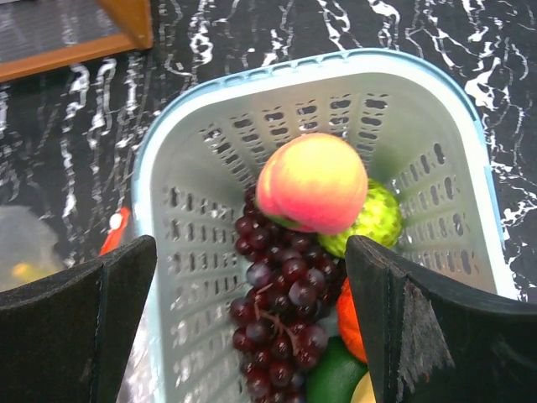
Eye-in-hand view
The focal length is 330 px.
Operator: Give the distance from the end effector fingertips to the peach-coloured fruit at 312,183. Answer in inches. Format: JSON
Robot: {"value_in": 3.1}
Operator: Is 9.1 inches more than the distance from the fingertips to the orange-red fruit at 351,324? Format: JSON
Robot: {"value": true}
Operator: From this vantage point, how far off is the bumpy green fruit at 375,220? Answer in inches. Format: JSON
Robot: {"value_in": 10.2}
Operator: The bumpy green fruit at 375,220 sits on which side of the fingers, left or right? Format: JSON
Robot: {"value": "right"}
